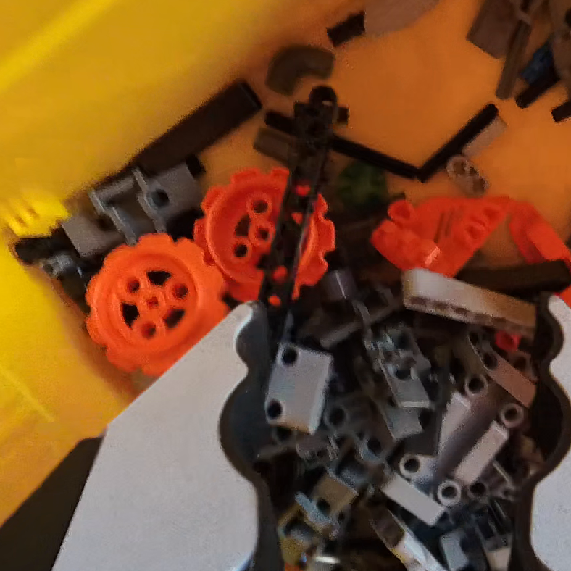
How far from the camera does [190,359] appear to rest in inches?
4.51

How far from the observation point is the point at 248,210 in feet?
0.573

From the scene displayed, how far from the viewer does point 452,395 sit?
6.71 inches

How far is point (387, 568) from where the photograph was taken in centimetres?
18.4

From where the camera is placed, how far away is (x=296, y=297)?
0.569 ft

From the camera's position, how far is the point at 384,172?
18.0 cm
